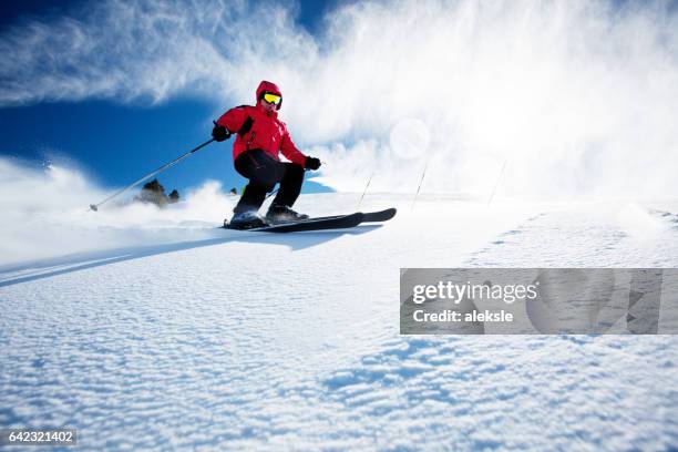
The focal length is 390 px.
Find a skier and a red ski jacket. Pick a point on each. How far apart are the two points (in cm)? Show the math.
Skier: at (264, 158), depth ≈ 319.5 cm
Red ski jacket: at (260, 129), depth ≈ 324.6 cm
Gap in the image plane ≈ 26.4 cm
Depth gap = 324.6 - 319.5 = 5.1 cm
Total distance = √(gap in the image plane² + depth gap²) = √(26.4² + 5.1²) = 26.9 cm
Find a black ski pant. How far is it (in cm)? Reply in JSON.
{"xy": [267, 180], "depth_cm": 322.5}
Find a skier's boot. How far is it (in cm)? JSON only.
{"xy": [283, 214], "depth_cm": 323.8}
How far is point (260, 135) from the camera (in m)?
3.242
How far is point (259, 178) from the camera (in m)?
3.218
